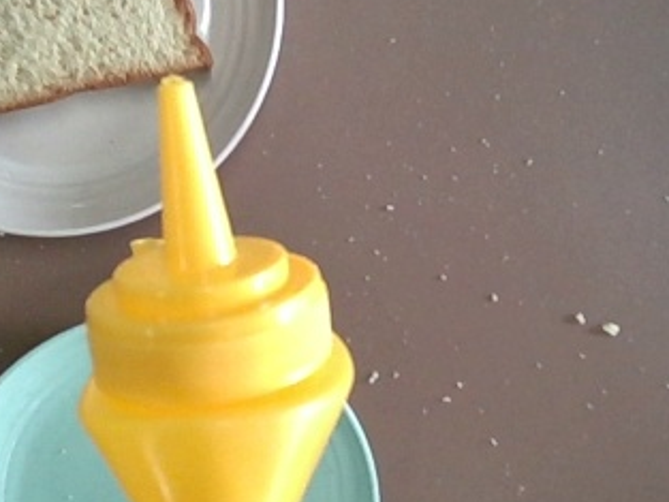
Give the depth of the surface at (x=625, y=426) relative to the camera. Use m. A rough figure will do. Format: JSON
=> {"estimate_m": 0.43}
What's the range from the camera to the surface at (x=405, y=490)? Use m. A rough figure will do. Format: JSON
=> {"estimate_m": 0.41}
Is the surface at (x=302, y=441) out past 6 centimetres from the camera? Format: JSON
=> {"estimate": true}
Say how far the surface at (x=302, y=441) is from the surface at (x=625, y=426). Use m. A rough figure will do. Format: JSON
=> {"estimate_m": 0.34}
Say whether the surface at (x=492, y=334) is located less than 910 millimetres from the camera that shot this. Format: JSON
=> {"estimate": true}
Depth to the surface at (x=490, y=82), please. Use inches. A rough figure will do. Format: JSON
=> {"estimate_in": 16}
